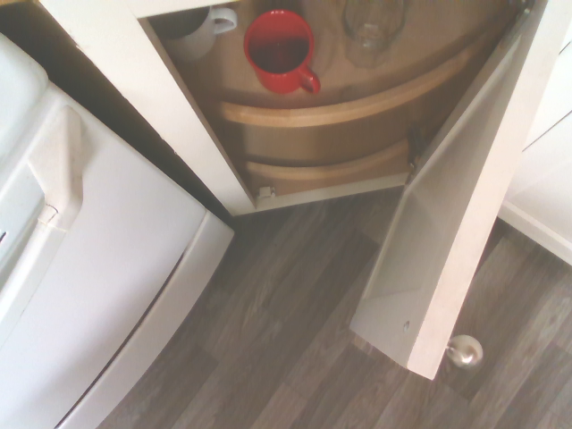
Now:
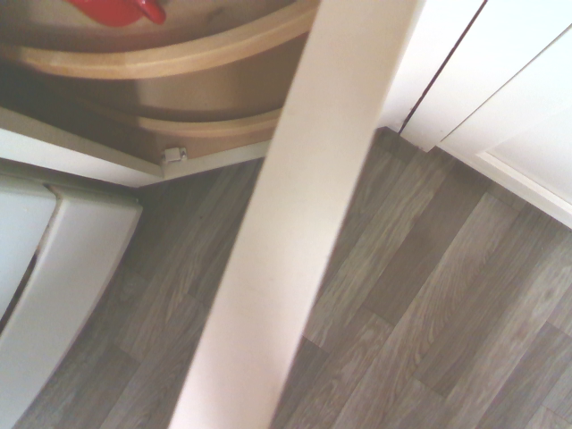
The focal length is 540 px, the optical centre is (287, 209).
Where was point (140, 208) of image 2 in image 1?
[233, 233]
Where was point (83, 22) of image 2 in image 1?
[258, 90]
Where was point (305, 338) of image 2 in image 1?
[356, 346]
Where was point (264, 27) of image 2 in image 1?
[382, 98]
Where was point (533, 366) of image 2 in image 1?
[541, 378]
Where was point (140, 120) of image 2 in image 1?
[248, 164]
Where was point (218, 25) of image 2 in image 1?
[347, 96]
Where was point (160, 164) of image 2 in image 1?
[255, 199]
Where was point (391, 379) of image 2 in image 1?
[426, 384]
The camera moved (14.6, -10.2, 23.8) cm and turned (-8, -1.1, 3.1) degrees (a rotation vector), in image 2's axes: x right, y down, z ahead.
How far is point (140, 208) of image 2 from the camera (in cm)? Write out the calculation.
In image 1: (233, 233)
Lens distortion: small
Without the rotation = (233, 233) rotated by (8, 1.1, -3.1) degrees = (243, 160)
Disparity in x = 243 - 140 = 103 px
Pixels from centre = 243 - 287 = -44 px
Depth = (focal length * move right - pixels from centre * move ahead) / disparity = (540 * 14.6 - (-44) * 23.8) / 103 = (7884 - (-1047.2)) / 103 = 8931.2 / 103 = 86.7 cm
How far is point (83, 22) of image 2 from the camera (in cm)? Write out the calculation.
In image 1: (258, 90)
Lens distortion: small
Without the rotation = (258, 90) rotated by (8, 1.1, -3.1) degrees = (259, 10)
Disparity in x = 259 - 83 = 176 px
Pixels from centre = 259 - 287 = -28 px
Depth = (focal length * move right - pixels from centre * move ahead) / disparity = (540 * 14.6 - (-28) * 23.8) / 176 = (7884 - (-666.4)) / 176 = 8550.4 / 176 = 48.6 cm
